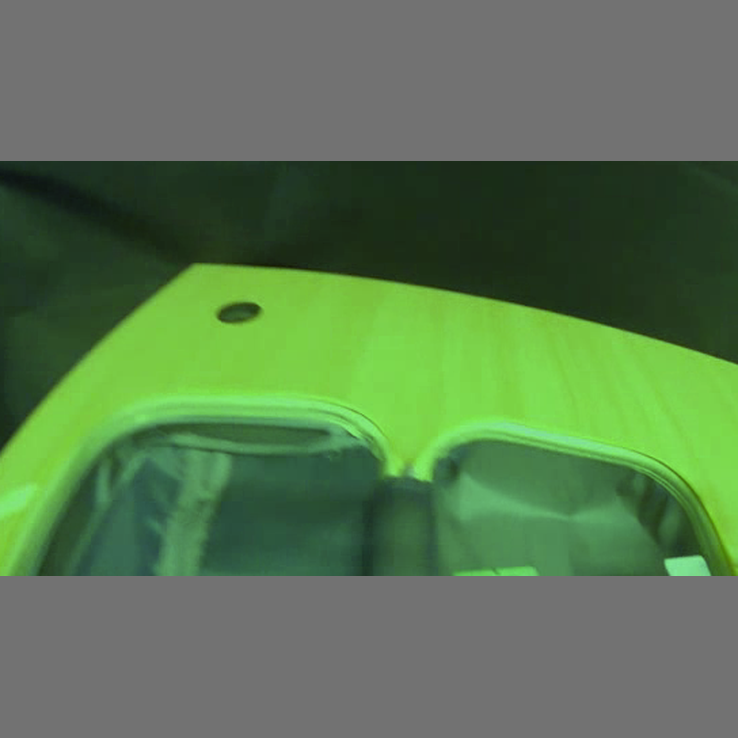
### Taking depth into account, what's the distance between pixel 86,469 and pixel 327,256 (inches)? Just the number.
17.6

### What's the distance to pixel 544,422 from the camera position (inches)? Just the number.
15.8

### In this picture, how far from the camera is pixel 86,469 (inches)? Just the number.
9.0

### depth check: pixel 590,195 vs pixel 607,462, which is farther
pixel 590,195

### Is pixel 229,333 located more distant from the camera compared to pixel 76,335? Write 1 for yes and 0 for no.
0

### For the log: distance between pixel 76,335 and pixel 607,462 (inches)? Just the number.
33.7

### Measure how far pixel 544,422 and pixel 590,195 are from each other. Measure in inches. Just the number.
12.8

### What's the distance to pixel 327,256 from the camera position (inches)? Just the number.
23.0

